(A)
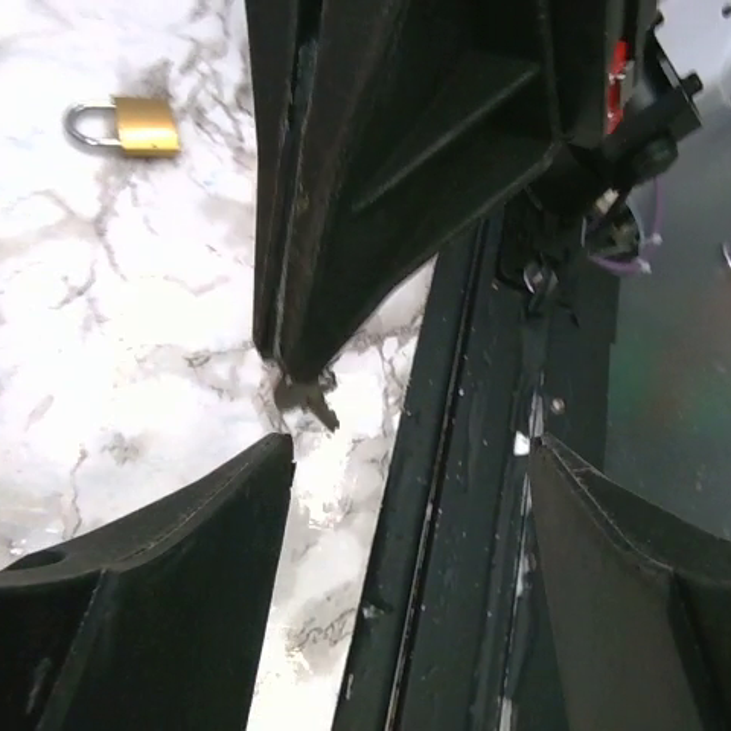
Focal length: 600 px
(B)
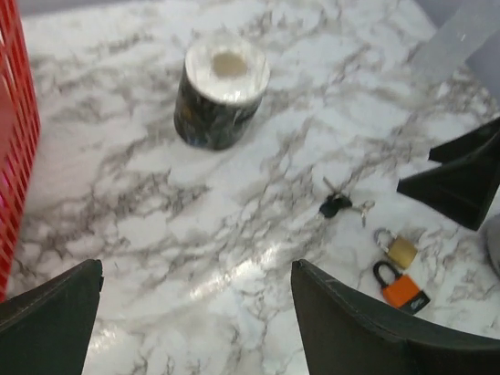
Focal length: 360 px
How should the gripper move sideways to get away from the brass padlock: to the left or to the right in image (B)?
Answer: left
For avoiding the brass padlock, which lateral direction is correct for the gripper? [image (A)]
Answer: right
